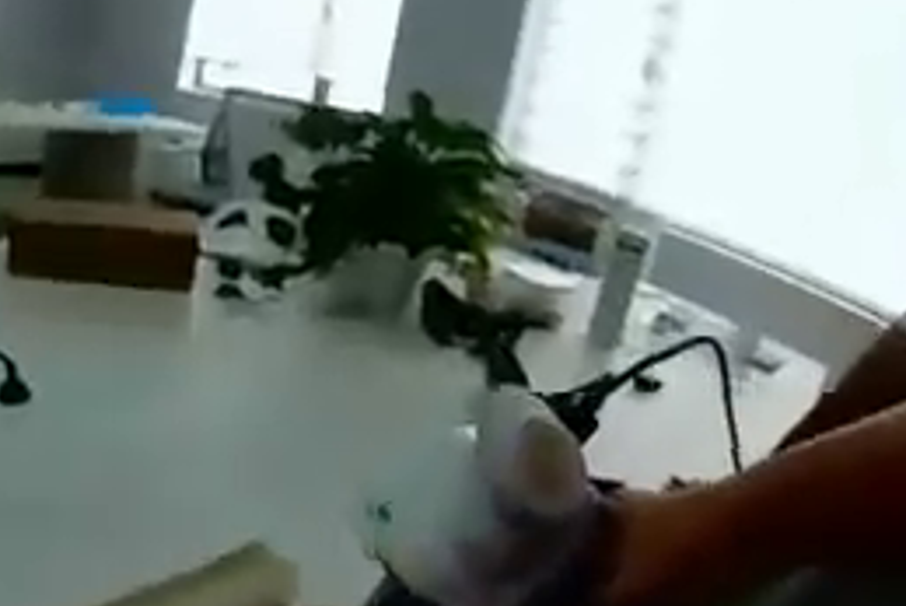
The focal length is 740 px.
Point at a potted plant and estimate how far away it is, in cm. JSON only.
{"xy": [400, 197], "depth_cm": 114.2}
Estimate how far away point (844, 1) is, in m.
1.831
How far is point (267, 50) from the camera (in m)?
3.961
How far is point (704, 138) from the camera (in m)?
2.353
